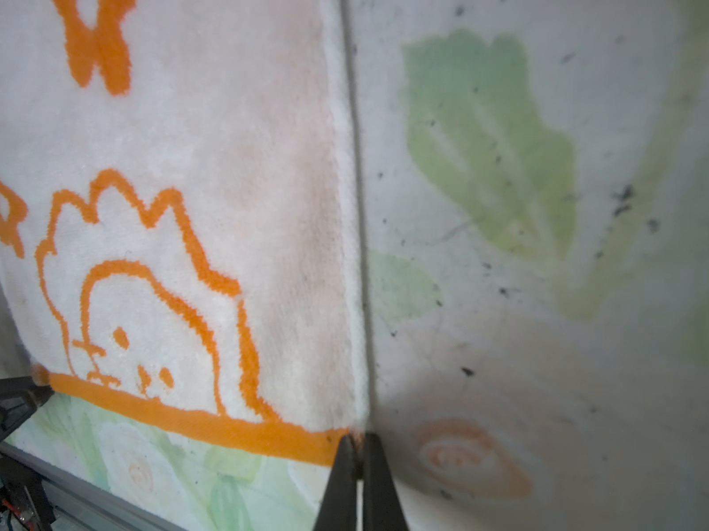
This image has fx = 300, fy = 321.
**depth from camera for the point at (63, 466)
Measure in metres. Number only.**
0.237

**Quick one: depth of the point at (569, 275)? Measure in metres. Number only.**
0.062

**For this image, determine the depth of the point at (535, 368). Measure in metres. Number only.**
0.068

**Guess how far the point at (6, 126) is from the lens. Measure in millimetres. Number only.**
144

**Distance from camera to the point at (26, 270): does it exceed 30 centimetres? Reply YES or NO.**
NO.

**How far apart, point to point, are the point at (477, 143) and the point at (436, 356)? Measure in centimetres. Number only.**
5.0

